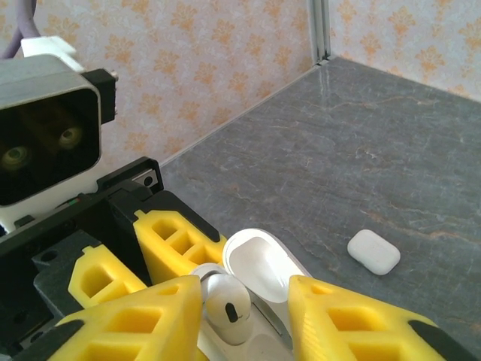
the earbud near <226, 297> offset from gripper (L/R) = Left: 6 millimeters
camera depth of the earbud near <226, 297> = 92 millimeters
